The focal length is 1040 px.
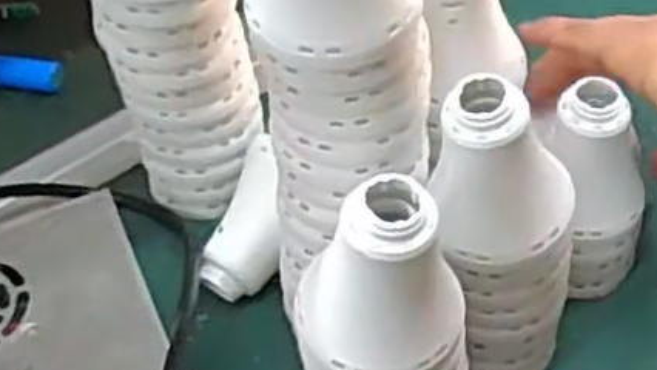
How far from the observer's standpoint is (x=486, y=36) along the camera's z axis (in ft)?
1.516

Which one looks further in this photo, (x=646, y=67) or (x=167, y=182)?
(x=167, y=182)

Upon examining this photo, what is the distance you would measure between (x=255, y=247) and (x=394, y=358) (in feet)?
0.568

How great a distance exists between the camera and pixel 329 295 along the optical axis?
0.394m

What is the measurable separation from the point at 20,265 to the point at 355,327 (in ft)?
0.674

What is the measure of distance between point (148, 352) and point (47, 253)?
8.7 centimetres

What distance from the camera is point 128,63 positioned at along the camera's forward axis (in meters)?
0.523

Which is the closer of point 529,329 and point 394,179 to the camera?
point 394,179

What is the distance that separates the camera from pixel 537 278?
454 mm

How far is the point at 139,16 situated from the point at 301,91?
0.406ft

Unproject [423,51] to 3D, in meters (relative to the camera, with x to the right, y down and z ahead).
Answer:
(0.038, -0.054, 0.418)

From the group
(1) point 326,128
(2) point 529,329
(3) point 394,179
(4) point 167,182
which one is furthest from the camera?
(4) point 167,182

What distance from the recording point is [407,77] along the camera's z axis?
1.335ft

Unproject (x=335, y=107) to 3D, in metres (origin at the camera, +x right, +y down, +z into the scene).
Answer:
(0.003, -0.030, 0.407)

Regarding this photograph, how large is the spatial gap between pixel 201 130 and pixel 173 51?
5.5 centimetres

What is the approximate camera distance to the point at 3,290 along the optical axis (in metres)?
0.515

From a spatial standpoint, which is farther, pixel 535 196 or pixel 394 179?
pixel 535 196

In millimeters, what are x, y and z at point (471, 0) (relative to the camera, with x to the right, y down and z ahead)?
(62, -80, 448)

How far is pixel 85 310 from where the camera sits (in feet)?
1.655

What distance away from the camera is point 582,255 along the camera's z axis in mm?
520

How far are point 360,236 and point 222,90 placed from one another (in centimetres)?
19.5

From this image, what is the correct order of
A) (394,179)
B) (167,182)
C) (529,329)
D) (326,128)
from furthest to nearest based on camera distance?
1. (167,182)
2. (529,329)
3. (326,128)
4. (394,179)

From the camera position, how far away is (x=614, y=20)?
0.516 metres
